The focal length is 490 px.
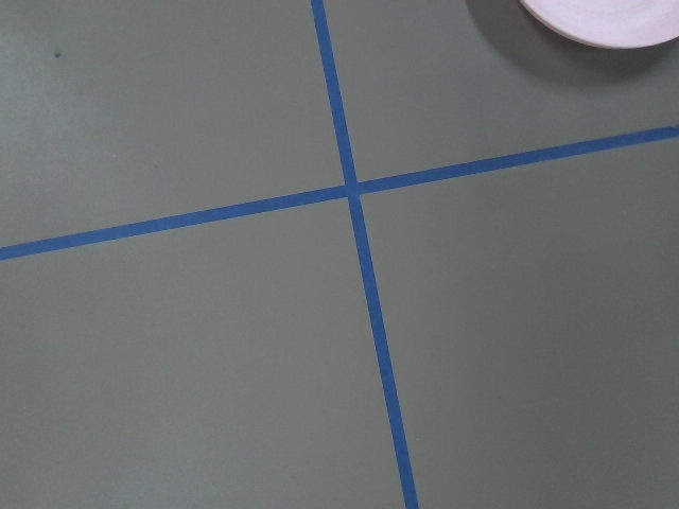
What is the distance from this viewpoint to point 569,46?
40.4cm

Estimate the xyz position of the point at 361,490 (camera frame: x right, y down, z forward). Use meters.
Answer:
(0.017, 0.184, 0.388)

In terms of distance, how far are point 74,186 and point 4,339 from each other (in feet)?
0.442

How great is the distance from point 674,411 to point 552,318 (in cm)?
12.3

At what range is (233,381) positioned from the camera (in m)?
0.391

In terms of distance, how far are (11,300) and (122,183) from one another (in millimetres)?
129

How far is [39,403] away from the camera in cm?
39.0

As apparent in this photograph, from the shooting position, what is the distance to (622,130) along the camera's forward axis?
1.316ft

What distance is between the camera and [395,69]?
40.3 centimetres

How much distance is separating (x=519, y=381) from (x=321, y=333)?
16.2cm

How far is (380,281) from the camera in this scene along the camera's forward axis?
15.55 inches

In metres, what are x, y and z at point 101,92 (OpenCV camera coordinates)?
(-0.194, -0.134, 0.400)

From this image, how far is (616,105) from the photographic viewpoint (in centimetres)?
40.2

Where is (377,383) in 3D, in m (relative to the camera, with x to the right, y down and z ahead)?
(0.030, 0.101, 0.392)

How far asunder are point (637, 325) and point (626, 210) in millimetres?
93

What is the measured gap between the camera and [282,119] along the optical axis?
1.312 ft

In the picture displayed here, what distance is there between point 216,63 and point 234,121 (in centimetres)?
5.1

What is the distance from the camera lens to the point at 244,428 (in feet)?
1.279
